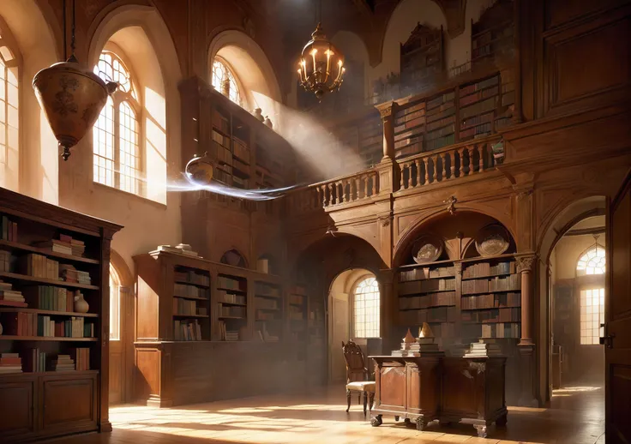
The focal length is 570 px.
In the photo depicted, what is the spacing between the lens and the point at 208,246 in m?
9.82

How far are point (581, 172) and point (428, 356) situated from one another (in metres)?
3.76

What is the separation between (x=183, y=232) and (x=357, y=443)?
5.84 m

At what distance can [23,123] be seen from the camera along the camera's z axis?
7797 mm

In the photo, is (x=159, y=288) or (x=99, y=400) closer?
(x=99, y=400)

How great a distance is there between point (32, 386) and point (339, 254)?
7742mm

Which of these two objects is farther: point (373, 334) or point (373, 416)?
point (373, 334)

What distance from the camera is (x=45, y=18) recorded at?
7.68 meters

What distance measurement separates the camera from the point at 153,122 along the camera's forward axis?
9875 millimetres

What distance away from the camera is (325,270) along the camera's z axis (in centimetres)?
1246

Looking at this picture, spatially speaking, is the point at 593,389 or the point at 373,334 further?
the point at 373,334

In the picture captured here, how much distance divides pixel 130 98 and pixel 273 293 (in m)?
4.46

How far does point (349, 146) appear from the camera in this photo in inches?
495

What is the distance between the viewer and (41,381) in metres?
5.29

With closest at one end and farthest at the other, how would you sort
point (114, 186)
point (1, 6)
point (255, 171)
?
point (1, 6) < point (114, 186) < point (255, 171)

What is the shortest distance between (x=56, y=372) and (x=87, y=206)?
10.4 feet

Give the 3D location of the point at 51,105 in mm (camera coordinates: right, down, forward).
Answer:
(-2065, -910, 4480)

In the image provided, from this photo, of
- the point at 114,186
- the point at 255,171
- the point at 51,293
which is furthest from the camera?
the point at 255,171

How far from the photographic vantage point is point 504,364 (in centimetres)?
645

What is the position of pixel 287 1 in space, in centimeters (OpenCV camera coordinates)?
(-64, -511, 1323)

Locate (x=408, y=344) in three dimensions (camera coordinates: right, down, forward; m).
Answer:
(1.01, 1.33, 6.21)

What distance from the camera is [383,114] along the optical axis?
1061cm

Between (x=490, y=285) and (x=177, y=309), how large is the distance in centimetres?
496
